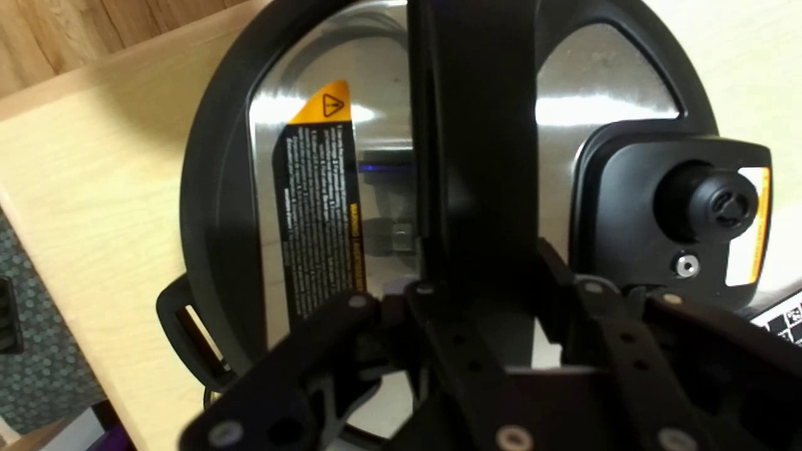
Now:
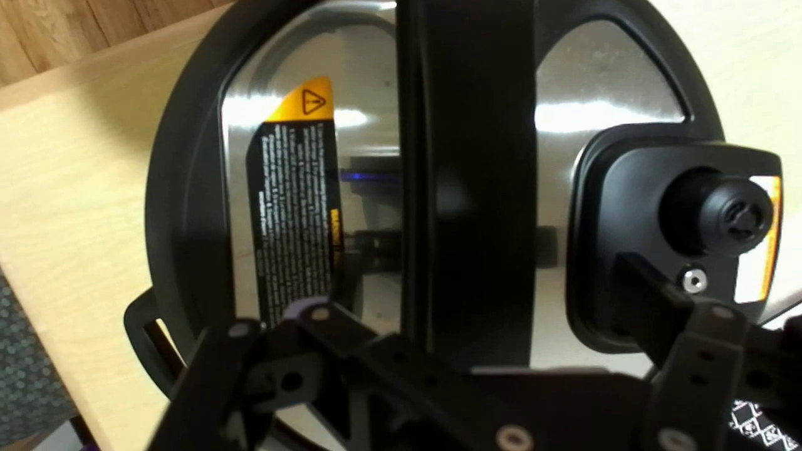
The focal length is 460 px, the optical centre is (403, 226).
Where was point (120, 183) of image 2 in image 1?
[142, 177]
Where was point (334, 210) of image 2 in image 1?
[353, 205]
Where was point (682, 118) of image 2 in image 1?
[676, 114]
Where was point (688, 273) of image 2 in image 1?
[681, 259]
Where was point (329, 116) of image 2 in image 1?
[348, 118]
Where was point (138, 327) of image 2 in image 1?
[170, 313]
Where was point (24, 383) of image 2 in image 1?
[50, 371]
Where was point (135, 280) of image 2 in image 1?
[157, 271]
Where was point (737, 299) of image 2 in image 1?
[728, 282]
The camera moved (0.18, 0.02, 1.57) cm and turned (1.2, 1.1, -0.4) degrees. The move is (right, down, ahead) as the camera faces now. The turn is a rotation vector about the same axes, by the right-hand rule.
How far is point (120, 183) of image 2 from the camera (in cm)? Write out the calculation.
Same point in image 1: (142, 177)
Lens distortion: small
Corrected for the turn = (142, 177) rotated by (-1.2, -1.1, 0.4) degrees = (131, 184)
Disparity in x = 131 - 120 = 11 px
Pixels from centre = 131 - 403 = -272 px
Depth = (focal length * move right - pixels from centre * move ahead) / disparity = (460 * 0.18 - (-272) * 1.57) / 11 = (82.8 - (-427.04)) / 11 = 509.84 / 11 = 46.3 cm
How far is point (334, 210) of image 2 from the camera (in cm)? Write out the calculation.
Same point in image 1: (353, 205)
Lens distortion: small
Corrected for the turn = (353, 205) rotated by (-1.2, -1.1, 0.4) degrees = (344, 214)
Disparity in x = 344 - 334 = 10 px
Pixels from centre = 344 - 403 = -59 px
Depth = (focal length * move right - pixels from centre * move ahead) / disparity = (460 * 0.18 - (-59) * 1.57) / 10 = (82.8 - (-92.63)) / 10 = 175.43 / 10 = 17.5 cm
